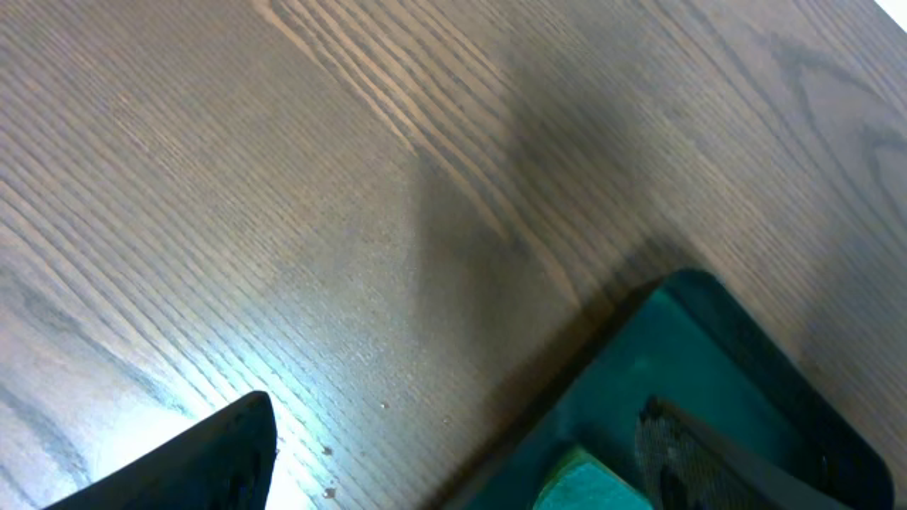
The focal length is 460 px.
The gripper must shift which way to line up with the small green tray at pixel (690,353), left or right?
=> Right
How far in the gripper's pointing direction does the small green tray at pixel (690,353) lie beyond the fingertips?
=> Roughly 0.159 metres
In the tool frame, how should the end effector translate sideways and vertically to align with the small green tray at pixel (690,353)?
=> 0.146 metres to the right, then 0.108 metres down
